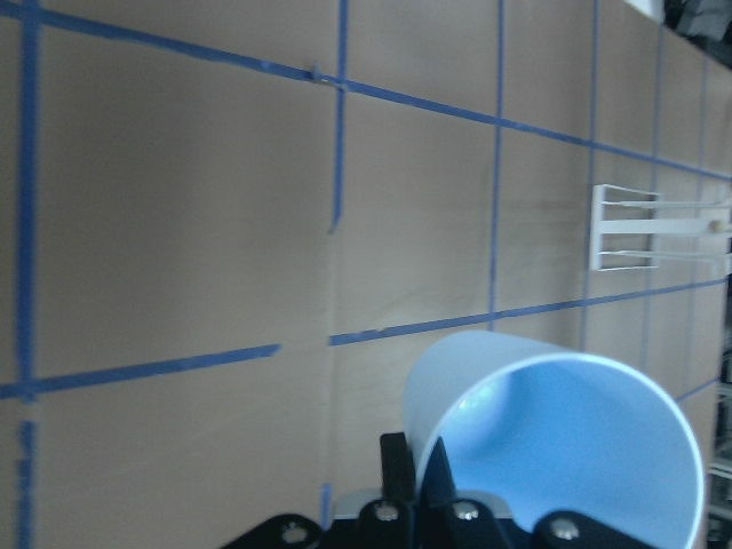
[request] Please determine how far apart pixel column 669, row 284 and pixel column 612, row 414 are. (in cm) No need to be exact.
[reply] 100 centimeters
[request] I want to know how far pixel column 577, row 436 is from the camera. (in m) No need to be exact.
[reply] 0.19 meters
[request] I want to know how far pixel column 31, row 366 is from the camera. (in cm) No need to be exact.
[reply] 34 centimeters
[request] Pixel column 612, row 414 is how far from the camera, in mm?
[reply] 179 millimeters
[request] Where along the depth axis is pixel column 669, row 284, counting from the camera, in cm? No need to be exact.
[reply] 104 centimeters
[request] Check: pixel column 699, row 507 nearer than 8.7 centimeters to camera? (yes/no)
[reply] No
